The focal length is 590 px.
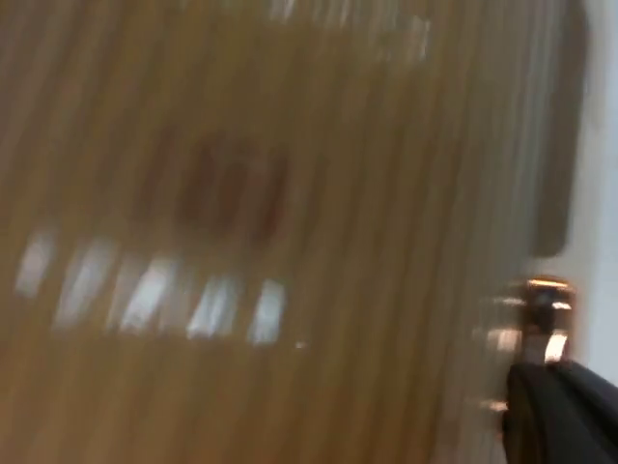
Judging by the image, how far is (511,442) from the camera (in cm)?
11.6

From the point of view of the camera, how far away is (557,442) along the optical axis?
0.086 metres
